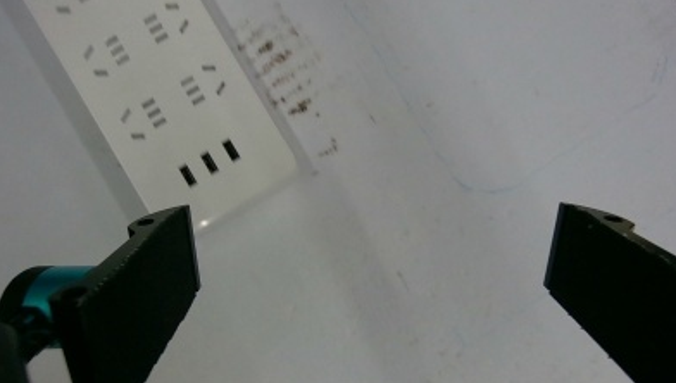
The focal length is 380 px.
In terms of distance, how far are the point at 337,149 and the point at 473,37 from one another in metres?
0.119

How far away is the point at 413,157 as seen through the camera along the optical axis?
0.246 m

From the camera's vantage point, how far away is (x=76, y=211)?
0.759 ft

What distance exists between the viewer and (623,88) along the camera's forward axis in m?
0.257

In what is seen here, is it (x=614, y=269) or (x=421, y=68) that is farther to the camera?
(x=421, y=68)

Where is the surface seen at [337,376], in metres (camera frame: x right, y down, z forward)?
(-0.001, 0.117, 0.235)

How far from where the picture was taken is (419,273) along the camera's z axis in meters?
0.242

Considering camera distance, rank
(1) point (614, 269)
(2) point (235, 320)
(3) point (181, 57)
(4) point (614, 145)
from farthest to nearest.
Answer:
(4) point (614, 145)
(2) point (235, 320)
(3) point (181, 57)
(1) point (614, 269)

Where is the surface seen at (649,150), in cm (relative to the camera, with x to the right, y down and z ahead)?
(21.0, -2.7, 25.5)

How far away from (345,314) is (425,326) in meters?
0.052

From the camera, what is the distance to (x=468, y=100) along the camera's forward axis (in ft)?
0.820

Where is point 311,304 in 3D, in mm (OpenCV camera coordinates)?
(-17, 72, 236)

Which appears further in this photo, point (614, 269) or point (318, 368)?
point (318, 368)

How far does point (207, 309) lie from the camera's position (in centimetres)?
23.2

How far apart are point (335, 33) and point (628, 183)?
0.220 meters

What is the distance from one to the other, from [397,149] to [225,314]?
0.152m

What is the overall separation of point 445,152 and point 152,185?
0.591ft

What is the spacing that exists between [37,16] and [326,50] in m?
0.168

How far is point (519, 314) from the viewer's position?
9.61 inches

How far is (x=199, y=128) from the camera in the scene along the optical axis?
211 mm

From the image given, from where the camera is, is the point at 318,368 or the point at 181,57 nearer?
the point at 181,57

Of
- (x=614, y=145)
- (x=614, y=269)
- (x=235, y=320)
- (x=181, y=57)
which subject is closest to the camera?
(x=614, y=269)

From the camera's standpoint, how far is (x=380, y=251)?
24.1 cm
